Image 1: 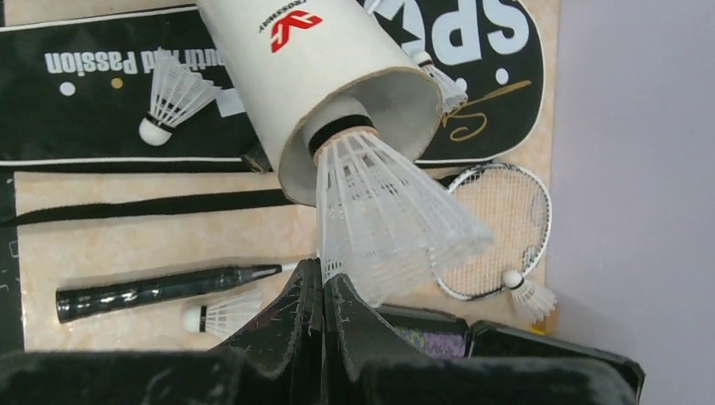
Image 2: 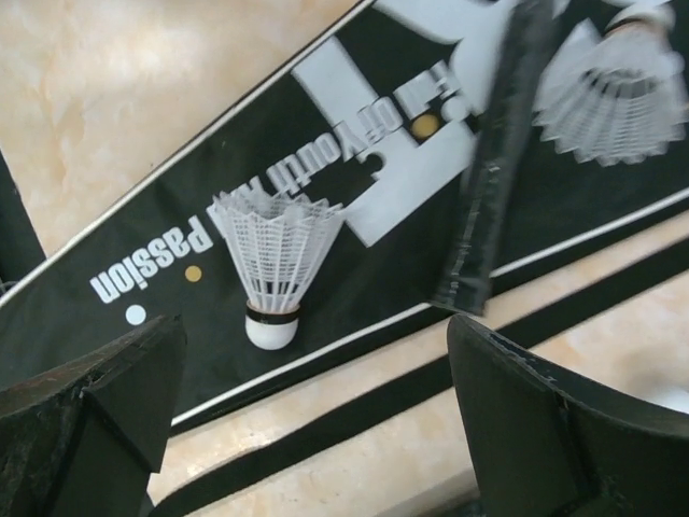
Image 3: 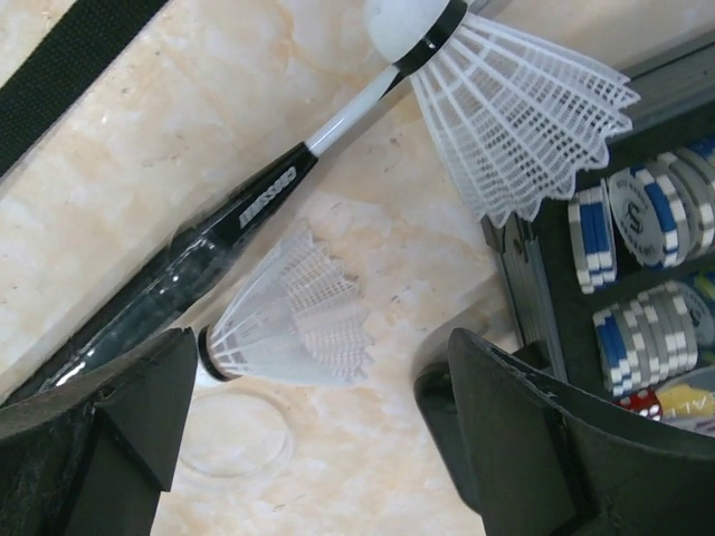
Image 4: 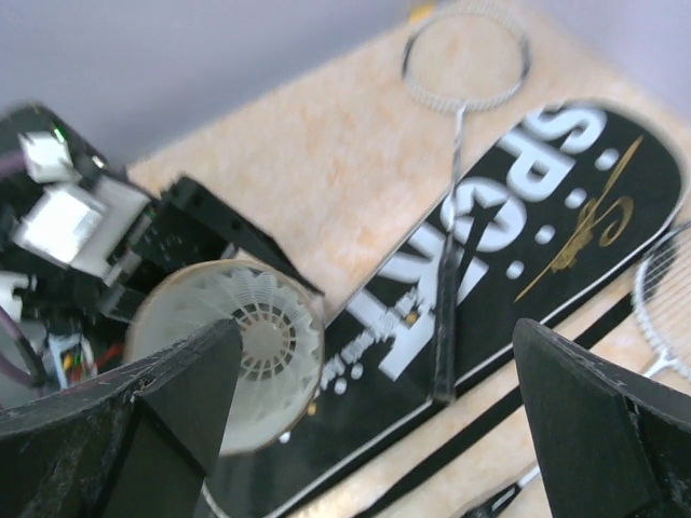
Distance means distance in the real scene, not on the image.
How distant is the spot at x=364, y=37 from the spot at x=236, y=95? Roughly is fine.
26 centimetres.
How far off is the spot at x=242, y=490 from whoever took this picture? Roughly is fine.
48 centimetres.
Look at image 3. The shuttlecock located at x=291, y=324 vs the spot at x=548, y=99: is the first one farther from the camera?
Yes.
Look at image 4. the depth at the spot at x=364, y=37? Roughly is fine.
86 centimetres.
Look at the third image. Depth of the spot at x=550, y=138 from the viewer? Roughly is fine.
14 centimetres.
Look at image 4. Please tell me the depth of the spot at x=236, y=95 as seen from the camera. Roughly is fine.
83 centimetres.
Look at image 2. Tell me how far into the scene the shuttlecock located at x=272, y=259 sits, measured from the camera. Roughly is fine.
21 centimetres.
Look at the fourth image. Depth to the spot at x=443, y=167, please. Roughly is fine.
64 centimetres.
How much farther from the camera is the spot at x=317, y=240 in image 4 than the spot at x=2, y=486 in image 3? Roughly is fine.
57 centimetres.
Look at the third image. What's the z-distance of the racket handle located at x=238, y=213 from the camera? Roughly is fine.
17 centimetres.
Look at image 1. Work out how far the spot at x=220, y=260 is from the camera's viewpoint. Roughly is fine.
44 centimetres.
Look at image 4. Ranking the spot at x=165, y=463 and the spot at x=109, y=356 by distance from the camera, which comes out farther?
The spot at x=109, y=356.
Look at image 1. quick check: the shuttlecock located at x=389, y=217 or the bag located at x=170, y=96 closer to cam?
The shuttlecock.
